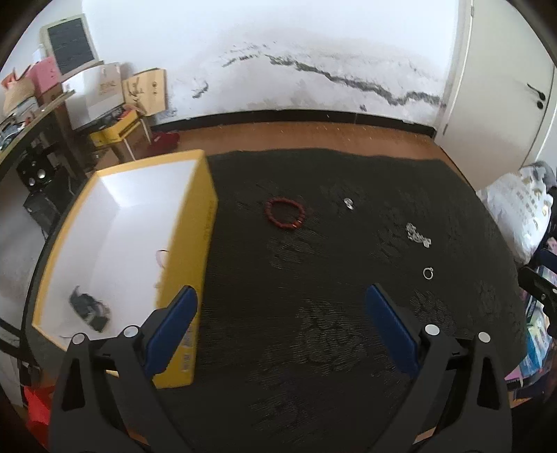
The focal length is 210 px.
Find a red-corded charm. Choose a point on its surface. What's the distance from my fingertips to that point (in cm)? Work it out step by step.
Where the fingertips would meet: pixel (278, 281), depth: about 13.1 cm
Red-corded charm: pixel (296, 224), depth: about 33.6 cm
Ahead = object depth - fingertip depth = 33.6 - 13.1 = 20.5 cm
Right of the fingertips: about 2.8 cm
Down from the fingertips: about -3.8 cm
Distance = sqrt(ahead^2 + right^2 + down^2) = sqrt(20.5^2 + 2.8^2 + (-3.8)^2) = 21.0 cm
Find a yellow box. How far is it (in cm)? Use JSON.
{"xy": [136, 209], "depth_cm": 36.0}
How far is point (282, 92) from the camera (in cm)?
130.5
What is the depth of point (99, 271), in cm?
27.6
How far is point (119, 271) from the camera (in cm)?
27.9
